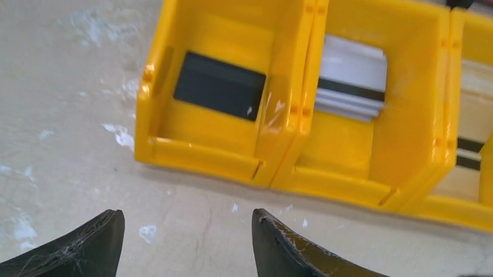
how much do we shift the wrist sideways to center the fingers on the bin seen at column 220, row 110
=> 2.5 centimeters right
Distance the end effector must still advance to draw level with the bin seen at column 220, row 110?
=> Around 16.5 centimeters
